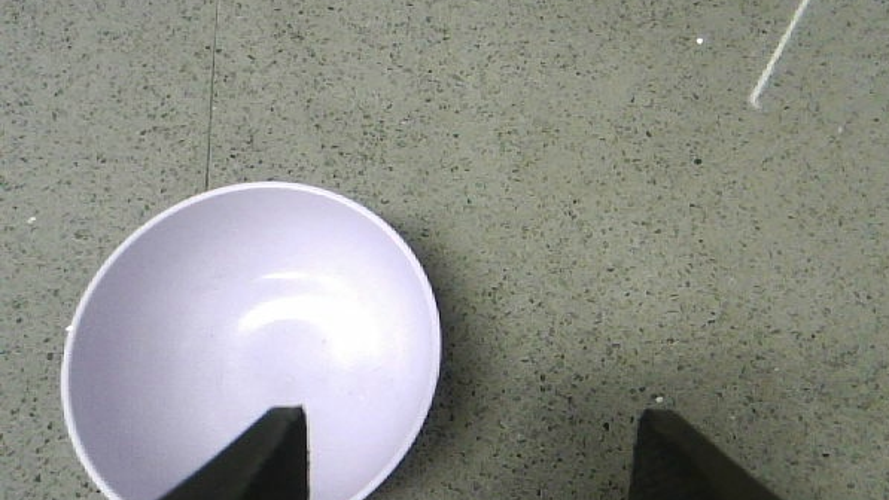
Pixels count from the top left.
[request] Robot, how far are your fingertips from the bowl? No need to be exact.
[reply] 21 cm
